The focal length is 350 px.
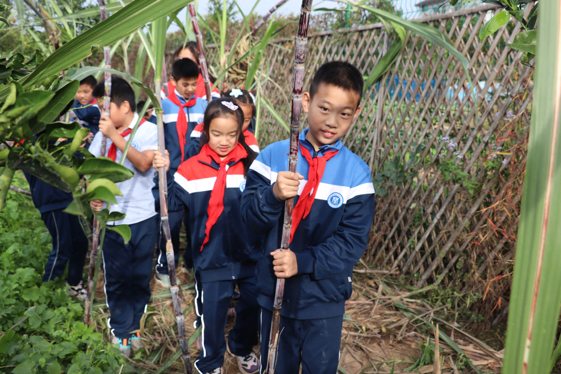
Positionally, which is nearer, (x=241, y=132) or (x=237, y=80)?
(x=241, y=132)

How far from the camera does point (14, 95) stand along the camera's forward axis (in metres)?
0.36

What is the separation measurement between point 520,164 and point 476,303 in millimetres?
930

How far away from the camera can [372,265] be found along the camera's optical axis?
3.04 metres

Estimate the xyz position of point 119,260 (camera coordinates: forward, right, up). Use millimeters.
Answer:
(2025, -921, -421)

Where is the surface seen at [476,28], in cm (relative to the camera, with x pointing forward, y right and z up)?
(222, 123, 99)

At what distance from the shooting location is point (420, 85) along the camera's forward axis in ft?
8.87

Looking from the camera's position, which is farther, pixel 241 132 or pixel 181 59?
pixel 181 59

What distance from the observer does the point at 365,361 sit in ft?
6.64

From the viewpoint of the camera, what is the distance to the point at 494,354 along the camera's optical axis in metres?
1.96

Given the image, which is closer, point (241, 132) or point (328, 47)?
point (241, 132)

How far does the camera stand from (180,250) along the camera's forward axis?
10.9ft

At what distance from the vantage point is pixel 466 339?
2.16m

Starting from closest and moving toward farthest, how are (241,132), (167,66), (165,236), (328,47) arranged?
(165,236) → (241,132) → (328,47) → (167,66)

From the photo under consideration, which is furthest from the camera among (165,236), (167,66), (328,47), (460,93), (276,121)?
(167,66)

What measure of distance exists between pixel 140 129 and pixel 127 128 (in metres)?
0.08

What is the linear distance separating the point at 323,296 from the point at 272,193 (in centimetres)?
47

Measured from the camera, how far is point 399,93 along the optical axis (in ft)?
9.55

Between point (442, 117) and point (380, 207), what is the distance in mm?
890

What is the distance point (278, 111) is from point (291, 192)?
372 centimetres

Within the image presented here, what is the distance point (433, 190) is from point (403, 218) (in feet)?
1.22

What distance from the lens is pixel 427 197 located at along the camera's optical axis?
2658 mm

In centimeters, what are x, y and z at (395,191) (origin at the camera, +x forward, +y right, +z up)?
(291, 95, -4)
